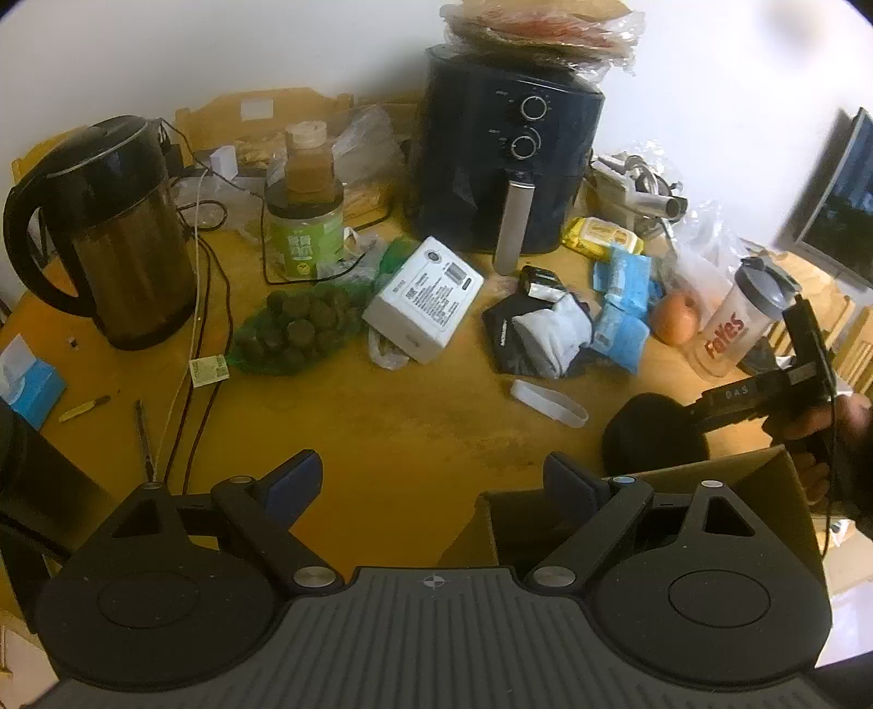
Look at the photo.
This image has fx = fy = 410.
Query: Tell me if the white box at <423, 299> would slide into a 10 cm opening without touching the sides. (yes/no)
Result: yes
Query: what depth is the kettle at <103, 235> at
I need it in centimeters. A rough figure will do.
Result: 28 cm
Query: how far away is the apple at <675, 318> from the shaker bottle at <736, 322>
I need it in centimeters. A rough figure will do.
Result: 9 cm
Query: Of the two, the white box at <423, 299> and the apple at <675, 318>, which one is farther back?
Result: the apple
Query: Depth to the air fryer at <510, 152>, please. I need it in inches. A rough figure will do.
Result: 17 in
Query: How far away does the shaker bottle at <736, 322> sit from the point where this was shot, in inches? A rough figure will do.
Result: 16 in
